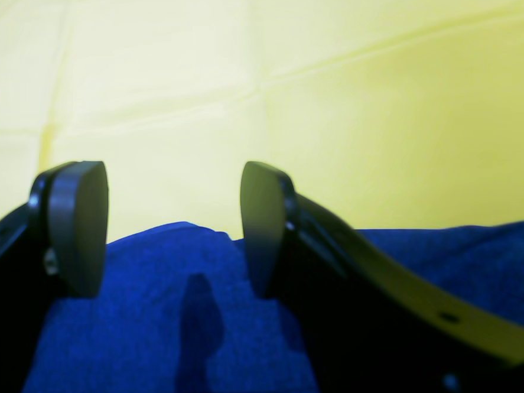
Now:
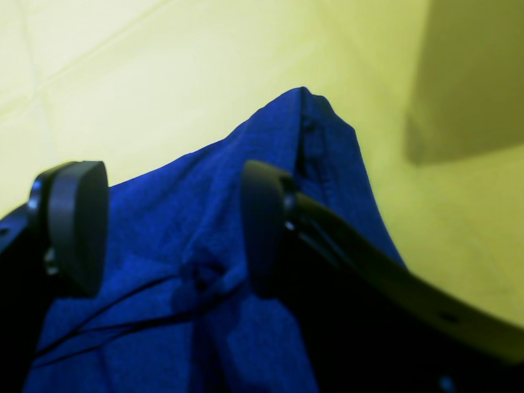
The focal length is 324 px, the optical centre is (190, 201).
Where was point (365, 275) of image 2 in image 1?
on the gripper
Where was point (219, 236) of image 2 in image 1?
hidden
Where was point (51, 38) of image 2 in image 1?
[283, 31]
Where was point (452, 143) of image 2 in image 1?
out of view
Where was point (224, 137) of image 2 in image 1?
[522, 217]
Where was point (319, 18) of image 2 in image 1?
out of view
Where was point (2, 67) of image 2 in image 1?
[214, 51]
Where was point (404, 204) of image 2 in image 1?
out of view
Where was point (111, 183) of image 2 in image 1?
hidden
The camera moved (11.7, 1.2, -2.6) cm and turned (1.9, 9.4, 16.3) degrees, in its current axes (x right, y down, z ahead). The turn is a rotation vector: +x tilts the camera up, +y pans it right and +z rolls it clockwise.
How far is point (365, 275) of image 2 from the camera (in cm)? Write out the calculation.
Match in image 1: it moves with the camera, so can't triangulate
Estimated depth ≈ 6.2 cm
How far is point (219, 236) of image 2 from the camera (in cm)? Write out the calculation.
Match in image 1: hidden, so can't triangulate
Estimated depth ≈ 18.7 cm
